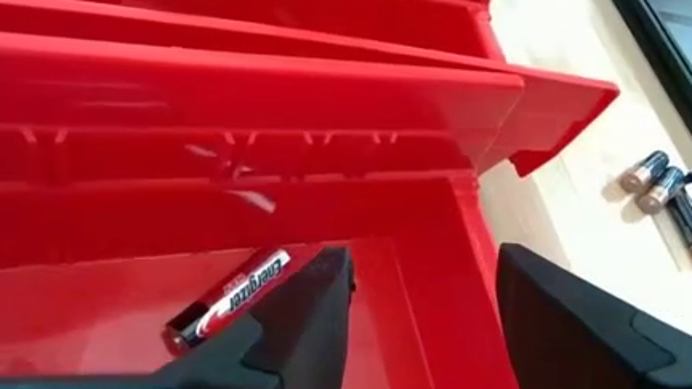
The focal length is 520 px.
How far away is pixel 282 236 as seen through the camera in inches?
8.20

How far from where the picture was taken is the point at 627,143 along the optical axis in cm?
35.7

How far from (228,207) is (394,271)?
8.6 centimetres

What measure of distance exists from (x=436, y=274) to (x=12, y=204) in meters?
0.146

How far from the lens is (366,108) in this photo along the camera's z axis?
15.2 centimetres

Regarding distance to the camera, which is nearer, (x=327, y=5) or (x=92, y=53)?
(x=92, y=53)

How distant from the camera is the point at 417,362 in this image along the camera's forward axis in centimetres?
21.4

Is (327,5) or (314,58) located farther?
(327,5)

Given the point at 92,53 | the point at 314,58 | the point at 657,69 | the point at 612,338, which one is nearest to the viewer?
the point at 612,338

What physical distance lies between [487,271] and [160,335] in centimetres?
11.8

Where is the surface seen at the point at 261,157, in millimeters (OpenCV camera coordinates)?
(-25, -11, 158)

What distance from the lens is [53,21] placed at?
11.3 centimetres

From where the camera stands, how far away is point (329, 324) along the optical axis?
3.24 inches

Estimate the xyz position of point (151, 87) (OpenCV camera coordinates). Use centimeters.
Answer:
(-4.5, -2.5, 12.4)

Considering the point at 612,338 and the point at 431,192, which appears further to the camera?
the point at 431,192

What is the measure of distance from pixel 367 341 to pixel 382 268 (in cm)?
3.4

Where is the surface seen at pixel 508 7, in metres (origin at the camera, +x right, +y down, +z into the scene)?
(0.122, -0.141, 0.383)

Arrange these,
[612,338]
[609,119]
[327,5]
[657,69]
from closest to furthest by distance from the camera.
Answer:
[612,338] → [327,5] → [609,119] → [657,69]

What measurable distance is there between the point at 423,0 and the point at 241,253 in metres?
0.151

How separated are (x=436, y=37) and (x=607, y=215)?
0.501 ft

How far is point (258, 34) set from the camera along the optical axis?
13.0 cm

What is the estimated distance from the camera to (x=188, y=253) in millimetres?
201

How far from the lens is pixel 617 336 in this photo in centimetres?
6.6
